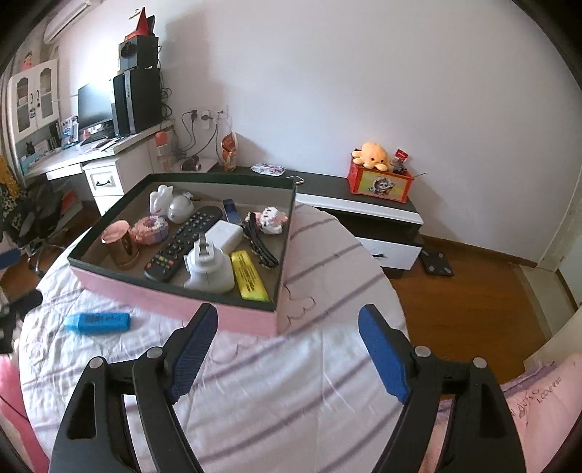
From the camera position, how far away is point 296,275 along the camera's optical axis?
0.263 meters

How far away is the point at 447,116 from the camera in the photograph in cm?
87.4

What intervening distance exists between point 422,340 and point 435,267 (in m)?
0.590

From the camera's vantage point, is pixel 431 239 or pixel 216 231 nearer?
pixel 216 231

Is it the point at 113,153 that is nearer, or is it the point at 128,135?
the point at 113,153

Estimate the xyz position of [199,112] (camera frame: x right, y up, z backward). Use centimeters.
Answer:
(-50.3, 79.3, -105.0)

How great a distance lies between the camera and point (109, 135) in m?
0.898

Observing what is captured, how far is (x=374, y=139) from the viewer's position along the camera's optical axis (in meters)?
1.074

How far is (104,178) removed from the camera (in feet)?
2.574

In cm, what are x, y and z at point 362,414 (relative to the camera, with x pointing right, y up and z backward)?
(6.5, -14.2, -14.5)

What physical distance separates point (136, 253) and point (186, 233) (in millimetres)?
78

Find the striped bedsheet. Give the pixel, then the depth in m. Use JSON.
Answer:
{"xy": [254, 381], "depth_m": 0.168}

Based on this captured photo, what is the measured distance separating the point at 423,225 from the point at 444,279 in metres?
0.413

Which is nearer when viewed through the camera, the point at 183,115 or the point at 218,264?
the point at 218,264

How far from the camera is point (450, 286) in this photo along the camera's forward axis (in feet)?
3.870

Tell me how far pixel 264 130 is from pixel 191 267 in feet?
3.735

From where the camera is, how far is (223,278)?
0.217 metres

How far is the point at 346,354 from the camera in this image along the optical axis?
7.51 inches
